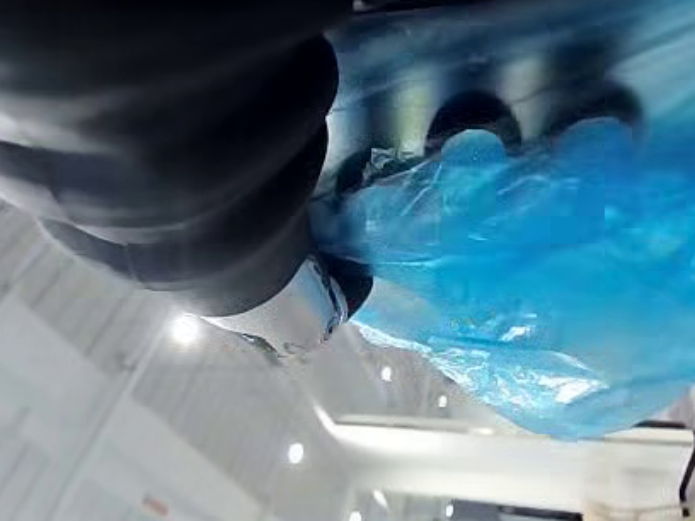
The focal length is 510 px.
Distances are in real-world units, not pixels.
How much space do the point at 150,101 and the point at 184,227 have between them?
0.02 metres

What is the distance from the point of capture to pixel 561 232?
0.09 m

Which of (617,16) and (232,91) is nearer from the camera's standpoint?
(232,91)

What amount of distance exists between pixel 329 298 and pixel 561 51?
0.178 feet

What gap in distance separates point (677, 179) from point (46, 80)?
8.5cm

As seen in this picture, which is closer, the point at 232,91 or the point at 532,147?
the point at 232,91

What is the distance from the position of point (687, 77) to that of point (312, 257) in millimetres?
66

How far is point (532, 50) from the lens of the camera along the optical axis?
81mm

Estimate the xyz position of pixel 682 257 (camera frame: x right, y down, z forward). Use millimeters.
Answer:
(57, 0, 84)

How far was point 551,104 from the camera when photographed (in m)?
0.08

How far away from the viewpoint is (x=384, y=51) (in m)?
0.08

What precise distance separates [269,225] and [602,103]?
59 millimetres

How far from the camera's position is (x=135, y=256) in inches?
2.53

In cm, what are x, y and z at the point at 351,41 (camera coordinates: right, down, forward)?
(0.1, -3.5, 8.3)

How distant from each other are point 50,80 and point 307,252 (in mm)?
43

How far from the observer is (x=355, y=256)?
91 mm

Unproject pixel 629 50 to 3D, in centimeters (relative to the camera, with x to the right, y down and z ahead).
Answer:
(4.5, -3.3, 8.1)

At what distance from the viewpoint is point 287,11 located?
0.05m

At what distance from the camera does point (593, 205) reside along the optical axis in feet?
0.27

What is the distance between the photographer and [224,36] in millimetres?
45
